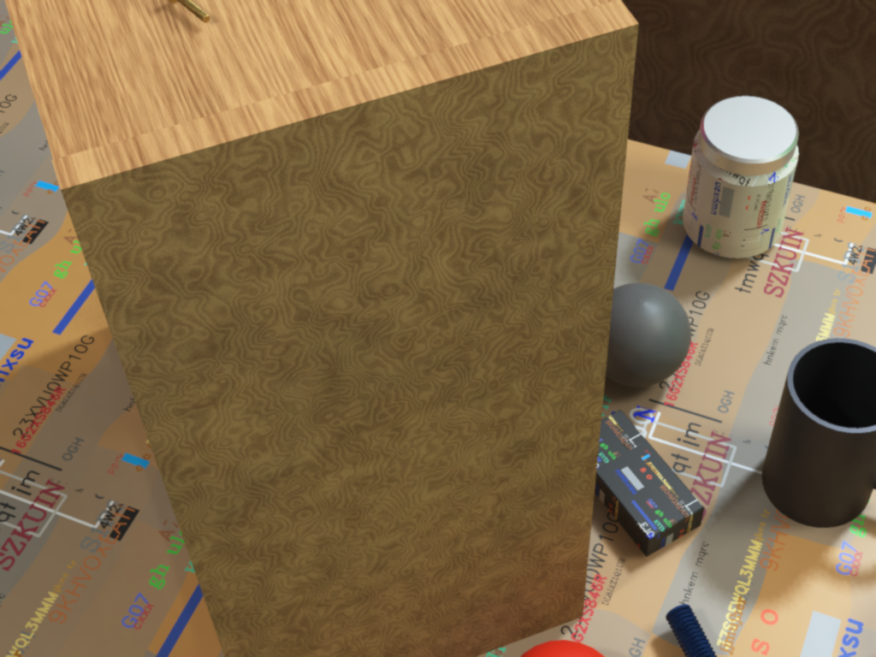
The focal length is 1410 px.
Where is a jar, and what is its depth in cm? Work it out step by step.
Position in the image: (741, 177)
Edge pixels: (727, 257), (754, 97)
Apparent size = √((754 − 727)² + (257 − 97)²) = 162 px
Real size ≈ 11.0 cm
Distance = focal length × real size / apparent size = 1410 × 11.0 / 162 = 95.7 cm
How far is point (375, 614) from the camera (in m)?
0.719
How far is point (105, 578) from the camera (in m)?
0.841
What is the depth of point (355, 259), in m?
0.512
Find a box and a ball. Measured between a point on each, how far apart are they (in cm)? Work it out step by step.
Box: pixel (642, 488), depth ≈ 84.1 cm
Ball: pixel (646, 335), depth ≈ 86.6 cm
Difference across the image ≈ 9.1 cm
Depth difference = 86.6 − 84.1 = 2.5 cm
Distance = √(difference across the image² + depth difference²) = √(9.1² + 2.5²) = 9.4 cm
